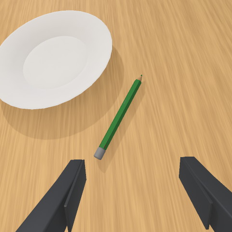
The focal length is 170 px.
gripper translation to the plate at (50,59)	11.1 cm to the left, 7.1 cm up and 17.2 cm forward
distance from fingertips to the pencil	8.9 cm
